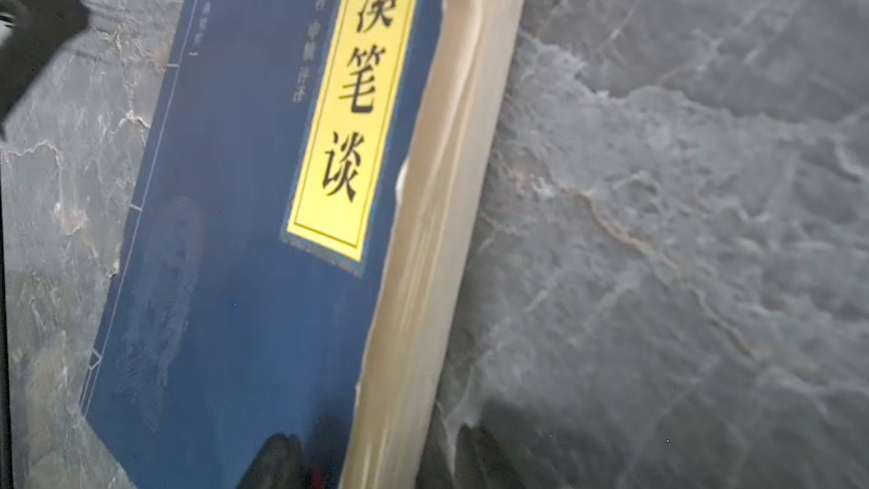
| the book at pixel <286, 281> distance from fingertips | 0.039 m |
